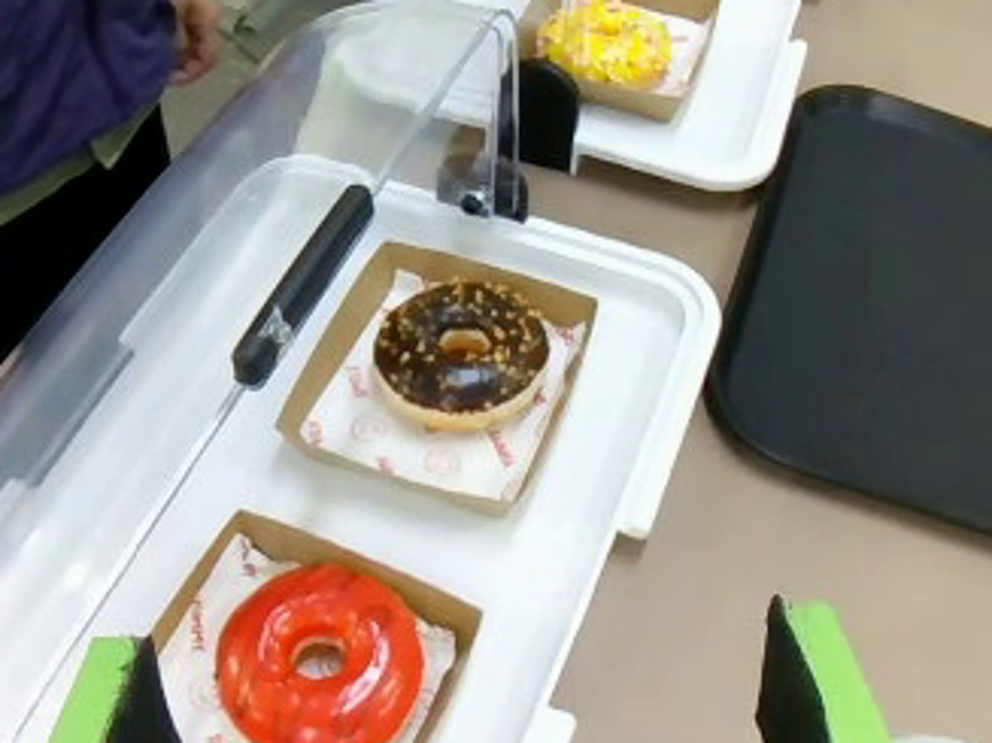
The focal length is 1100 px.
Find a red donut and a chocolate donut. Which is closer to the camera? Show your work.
Red donut: pixel (335, 720), depth: about 44.2 cm
Chocolate donut: pixel (462, 350), depth: about 58.3 cm
Compare the depths: 44.2 < 58.3
Answer: red donut
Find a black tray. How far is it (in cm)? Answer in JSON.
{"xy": [929, 329], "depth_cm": 61.2}
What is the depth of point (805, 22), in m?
0.820
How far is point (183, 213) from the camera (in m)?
0.615
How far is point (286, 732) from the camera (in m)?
0.440
